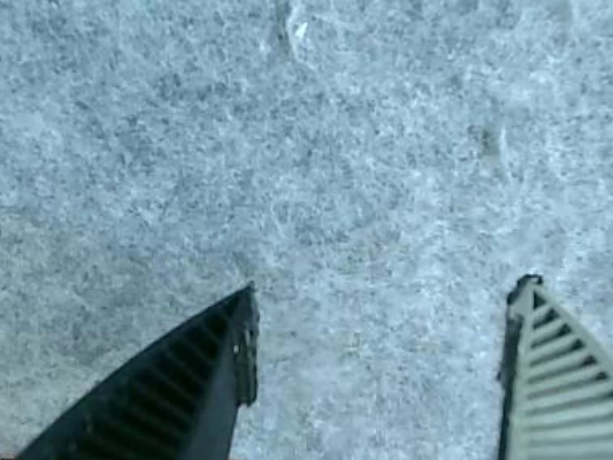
(1) What's the straight distance from the surface at (136, 433) over to the surface at (597, 146)?
Solution: That's roughly 10.1 cm.
(2) What's the straight distance from the surface at (254, 62) over to the surface at (113, 331)?
Solution: That's roughly 6.8 cm.
(3) What's the straight distance from the surface at (173, 73) over to the surface at (396, 341)?
Solution: That's roughly 7.6 cm.
(4) Given 9 cm, is the surface at (396, 341) nearer the camera than that?
Solution: Nope.
(5) How far is the surface at (597, 146) from where the picture was taken?
Solution: About 14.3 cm from the camera.
(6) Quick one: depth of the surface at (586, 233)?
Solution: About 15.2 cm.
